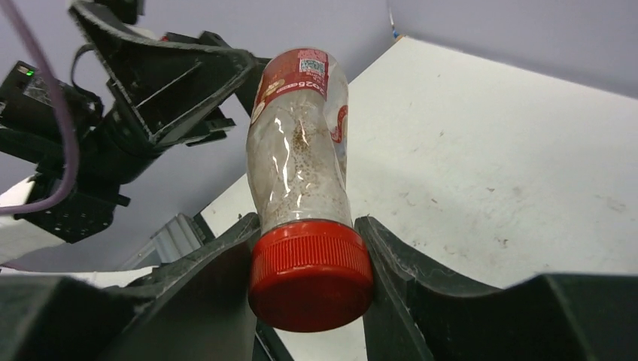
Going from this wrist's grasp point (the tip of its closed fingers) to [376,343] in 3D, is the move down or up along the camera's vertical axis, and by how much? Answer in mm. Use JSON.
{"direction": "down", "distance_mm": 32}

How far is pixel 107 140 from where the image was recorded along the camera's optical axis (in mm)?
270

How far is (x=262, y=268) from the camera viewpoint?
97 mm

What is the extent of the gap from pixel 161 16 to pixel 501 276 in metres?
0.694

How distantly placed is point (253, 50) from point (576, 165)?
63.3 cm

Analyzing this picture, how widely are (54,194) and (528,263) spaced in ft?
1.852

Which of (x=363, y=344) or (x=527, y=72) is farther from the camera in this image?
(x=527, y=72)

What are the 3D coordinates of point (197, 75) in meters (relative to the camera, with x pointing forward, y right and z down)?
(0.199, -0.073, -0.064)

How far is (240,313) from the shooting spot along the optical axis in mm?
101

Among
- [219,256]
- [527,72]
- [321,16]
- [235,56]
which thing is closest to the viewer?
[219,256]

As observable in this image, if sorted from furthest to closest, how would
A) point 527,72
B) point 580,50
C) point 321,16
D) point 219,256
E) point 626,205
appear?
point 321,16
point 527,72
point 580,50
point 626,205
point 219,256

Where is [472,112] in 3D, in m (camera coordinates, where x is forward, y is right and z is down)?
(0.648, 0.310, -0.135)

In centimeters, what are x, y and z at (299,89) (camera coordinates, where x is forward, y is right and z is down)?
(15.1, -0.8, -4.2)

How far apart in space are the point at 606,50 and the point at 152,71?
692 millimetres

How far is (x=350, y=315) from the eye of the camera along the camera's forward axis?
4.14 inches

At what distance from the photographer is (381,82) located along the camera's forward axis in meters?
0.803

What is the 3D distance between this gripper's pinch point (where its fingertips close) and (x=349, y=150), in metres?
0.572

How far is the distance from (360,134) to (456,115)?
20.1 cm

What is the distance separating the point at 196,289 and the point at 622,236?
57.5 centimetres

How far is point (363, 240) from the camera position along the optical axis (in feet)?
0.360

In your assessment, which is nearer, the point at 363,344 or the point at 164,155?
the point at 363,344

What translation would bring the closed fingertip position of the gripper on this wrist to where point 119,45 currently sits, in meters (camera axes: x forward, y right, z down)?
(0.053, -0.121, -0.103)

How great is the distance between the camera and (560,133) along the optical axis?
553mm

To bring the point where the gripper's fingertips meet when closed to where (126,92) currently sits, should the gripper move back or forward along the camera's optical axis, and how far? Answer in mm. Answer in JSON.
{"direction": "forward", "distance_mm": 54}

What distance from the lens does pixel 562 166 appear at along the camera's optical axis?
0.519 m

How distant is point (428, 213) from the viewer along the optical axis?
21.97 inches

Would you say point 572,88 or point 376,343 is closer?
point 376,343
